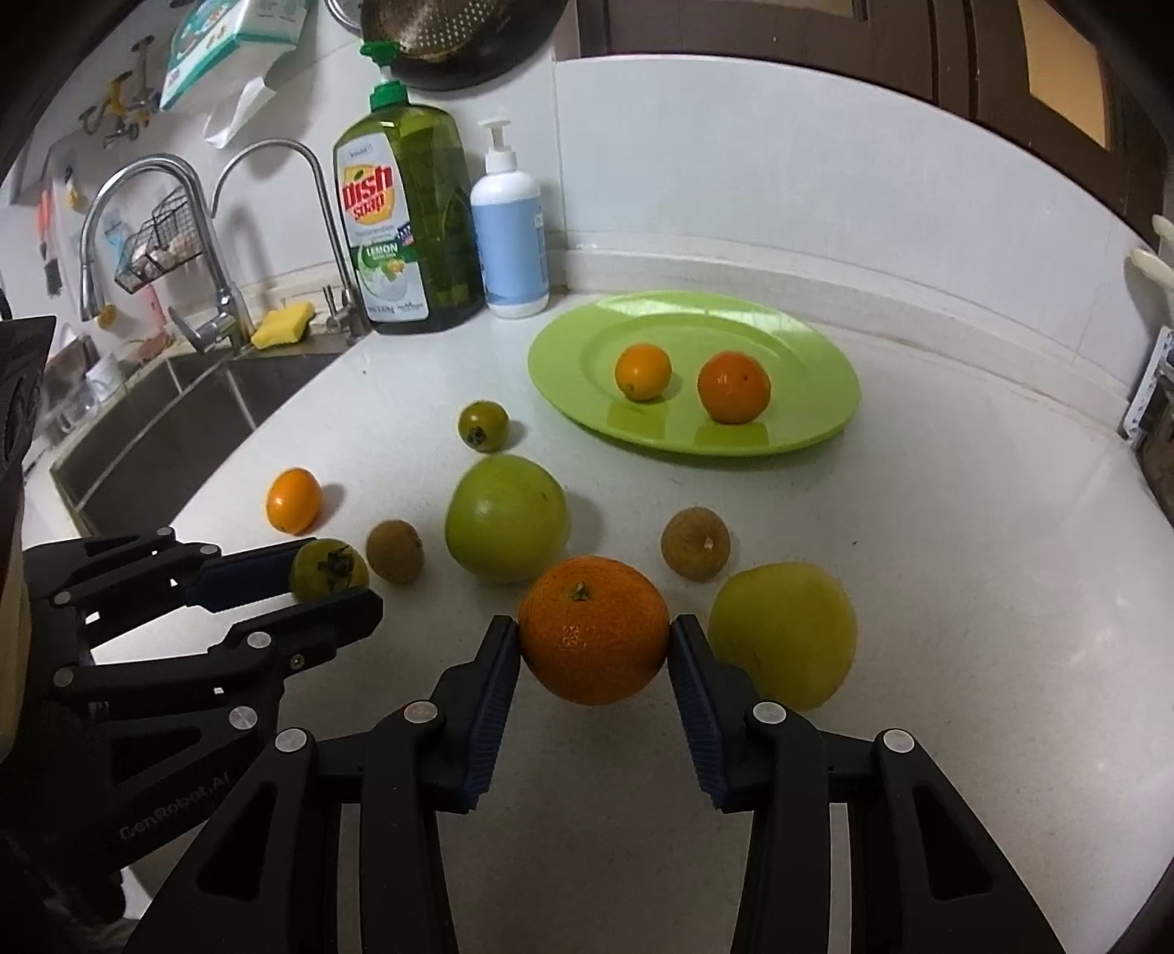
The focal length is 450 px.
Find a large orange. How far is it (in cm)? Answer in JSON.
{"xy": [593, 621], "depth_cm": 10.6}
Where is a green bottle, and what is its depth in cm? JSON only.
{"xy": [401, 173], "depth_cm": 26.5}
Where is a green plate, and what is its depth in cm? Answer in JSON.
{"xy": [577, 349], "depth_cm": 30.1}
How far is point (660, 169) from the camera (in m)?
0.323
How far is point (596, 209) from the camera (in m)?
0.368
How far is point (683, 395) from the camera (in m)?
0.269
